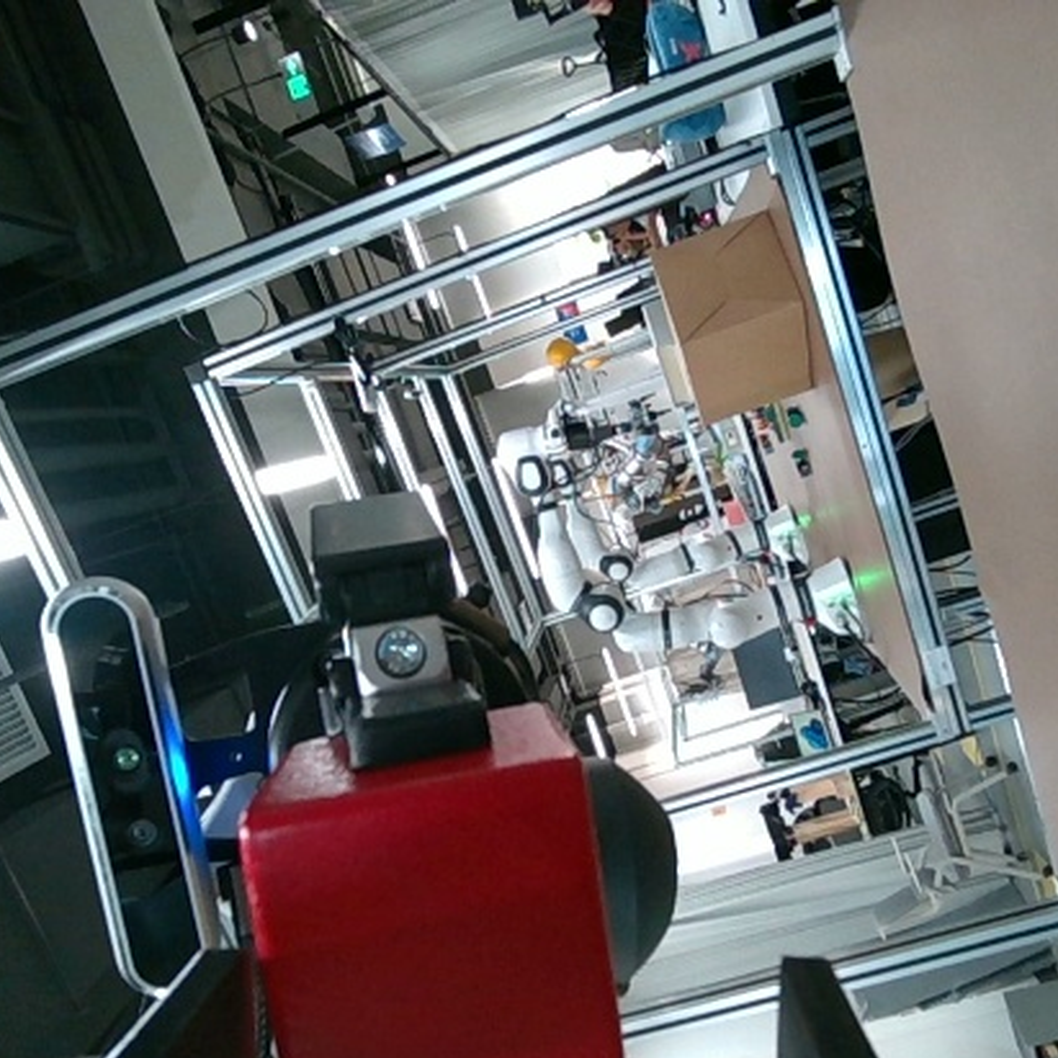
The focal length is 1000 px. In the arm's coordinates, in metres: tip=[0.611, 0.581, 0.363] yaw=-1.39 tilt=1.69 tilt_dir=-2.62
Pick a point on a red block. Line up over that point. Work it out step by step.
Red block: pixel (423, 894)
Going straight down, the gripper lands at: (611, 960)
Error right in the picture ≈ -0.025 m
Error up in the picture ≈ 0.003 m
Picture right, in the arm's axes = (cos(yaw), sin(yaw)) = (cos(-1.39), sin(-1.39)) = (0.180, -0.984)
Picture up, in the arm's axes = (-sin(yaw), cos(yaw)) = (0.984, 0.180)
Move = error right * picture right + error up * picture up = -0.025 * (0.180, -0.984) + 0.003 * (0.984, 0.180) = (-0.002, 0.025) m
Goal = tip + move = (0.611, 0.581) + (-0.002, 0.025) = (0.609, 0.606) m
Length of the move = sqrt((-0.002)^2 + 0.025^2) = 0.025 m
Already lined up (within 0.02 m)? 0.025 >= 0.02, so no
